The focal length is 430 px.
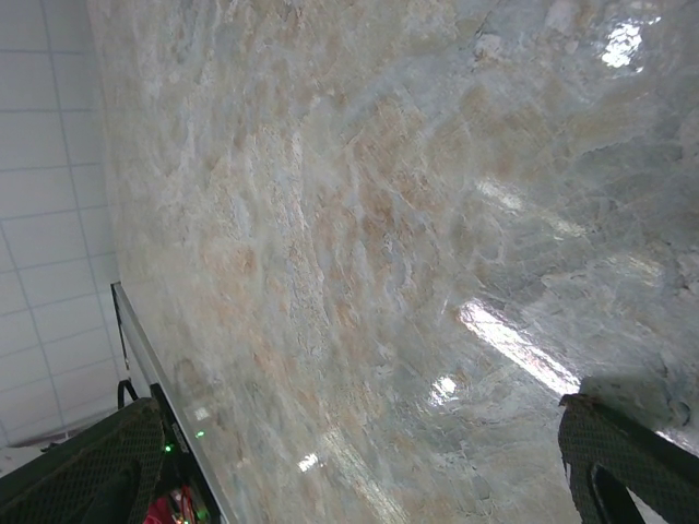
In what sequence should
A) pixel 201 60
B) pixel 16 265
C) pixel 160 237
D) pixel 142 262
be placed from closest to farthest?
pixel 201 60, pixel 160 237, pixel 142 262, pixel 16 265

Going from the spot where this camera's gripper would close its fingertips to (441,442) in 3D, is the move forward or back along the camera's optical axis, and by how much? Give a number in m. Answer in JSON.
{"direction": "forward", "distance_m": 0.040}

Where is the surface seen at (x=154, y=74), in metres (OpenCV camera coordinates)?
(-0.130, -0.123, 0.278)

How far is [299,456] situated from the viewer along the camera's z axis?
0.23 m

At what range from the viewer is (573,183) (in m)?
0.09

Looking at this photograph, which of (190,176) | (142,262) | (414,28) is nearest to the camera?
(414,28)

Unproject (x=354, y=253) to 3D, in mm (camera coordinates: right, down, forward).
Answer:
(0, -3, 148)

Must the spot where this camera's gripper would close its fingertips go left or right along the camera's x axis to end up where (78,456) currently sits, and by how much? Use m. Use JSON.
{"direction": "left", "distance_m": 0.046}

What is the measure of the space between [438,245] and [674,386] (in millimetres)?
60

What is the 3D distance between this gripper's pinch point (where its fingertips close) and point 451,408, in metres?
0.04

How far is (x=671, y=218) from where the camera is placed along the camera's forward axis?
0.240 feet

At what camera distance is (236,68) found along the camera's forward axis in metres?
0.19

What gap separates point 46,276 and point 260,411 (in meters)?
0.53

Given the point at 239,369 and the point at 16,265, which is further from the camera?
the point at 16,265

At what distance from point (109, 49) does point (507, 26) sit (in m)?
0.39

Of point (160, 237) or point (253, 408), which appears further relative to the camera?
point (160, 237)

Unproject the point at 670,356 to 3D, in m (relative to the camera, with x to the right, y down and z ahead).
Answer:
(0.058, 0.017, 0.078)

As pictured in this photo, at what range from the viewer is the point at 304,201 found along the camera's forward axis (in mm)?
167

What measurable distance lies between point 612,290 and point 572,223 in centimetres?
1.5

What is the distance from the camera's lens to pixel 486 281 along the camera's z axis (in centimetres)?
10.7

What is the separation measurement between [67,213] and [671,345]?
0.69 meters

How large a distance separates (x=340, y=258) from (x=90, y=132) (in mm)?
551

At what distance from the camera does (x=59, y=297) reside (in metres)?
0.64

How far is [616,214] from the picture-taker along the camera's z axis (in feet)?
0.26

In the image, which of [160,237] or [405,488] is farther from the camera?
[160,237]

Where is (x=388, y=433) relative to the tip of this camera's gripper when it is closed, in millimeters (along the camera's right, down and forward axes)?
(11, 28, 63)

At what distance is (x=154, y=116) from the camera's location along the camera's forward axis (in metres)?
0.30
